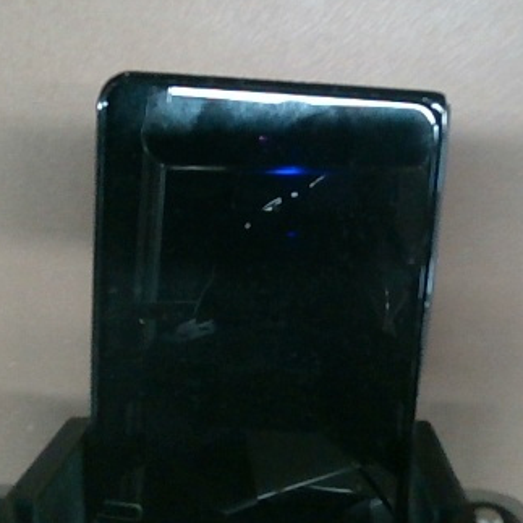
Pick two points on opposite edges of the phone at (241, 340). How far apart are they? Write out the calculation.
True size ≈ 6.7 cm
Endpoints: (94, 336), (421, 347)
Apparent size = √((421 − 94)² + (347 − 336)²) = 327 px
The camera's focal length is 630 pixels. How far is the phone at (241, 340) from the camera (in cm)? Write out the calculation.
Distance from the camera = focal length × true size ÷ apparent size = 630 × 6.7 ÷ 327 = 12.9 cm
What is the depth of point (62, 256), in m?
0.165
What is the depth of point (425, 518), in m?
0.119
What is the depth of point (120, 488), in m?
0.133
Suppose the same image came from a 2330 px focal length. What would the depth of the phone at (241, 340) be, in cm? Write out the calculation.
Distance from the camera = focal length × true size ÷ apparent size = 2330 × 6.7 ÷ 327 = 47.7 cm
